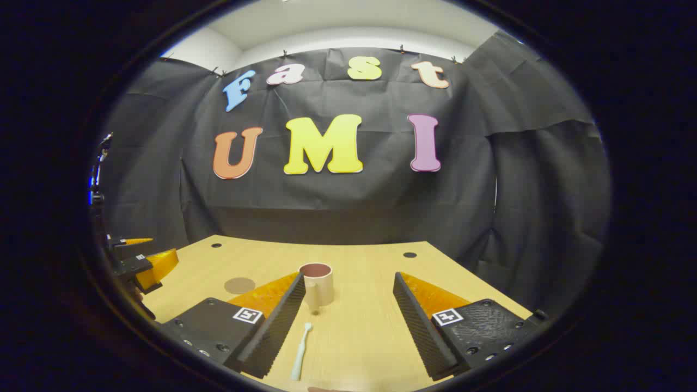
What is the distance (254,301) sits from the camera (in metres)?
0.08

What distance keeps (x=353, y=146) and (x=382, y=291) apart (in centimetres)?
64.1

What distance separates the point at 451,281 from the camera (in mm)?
394

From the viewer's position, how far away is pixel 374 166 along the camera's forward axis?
72.7 cm

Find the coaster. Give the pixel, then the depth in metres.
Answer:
(240, 285), 0.358 metres

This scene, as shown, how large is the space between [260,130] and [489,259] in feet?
4.80

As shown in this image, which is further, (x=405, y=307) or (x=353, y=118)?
(x=353, y=118)

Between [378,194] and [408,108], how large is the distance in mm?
507

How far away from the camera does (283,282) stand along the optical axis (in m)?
0.11

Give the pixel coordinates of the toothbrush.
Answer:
[300, 351]

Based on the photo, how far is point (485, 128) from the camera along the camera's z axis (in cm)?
65.3

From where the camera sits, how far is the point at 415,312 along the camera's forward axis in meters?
0.08

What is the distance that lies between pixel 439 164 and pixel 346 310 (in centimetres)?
72.0

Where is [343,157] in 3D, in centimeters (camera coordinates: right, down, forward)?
(-3.0, -21.7, 74.1)

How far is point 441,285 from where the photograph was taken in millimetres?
382

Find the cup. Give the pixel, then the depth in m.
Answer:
(317, 283), 0.319 m

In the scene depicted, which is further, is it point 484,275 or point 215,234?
point 215,234

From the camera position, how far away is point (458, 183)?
2.271ft

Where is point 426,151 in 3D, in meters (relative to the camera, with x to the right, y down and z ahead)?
(0.336, -0.245, 0.687)

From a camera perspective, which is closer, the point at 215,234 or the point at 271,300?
the point at 271,300
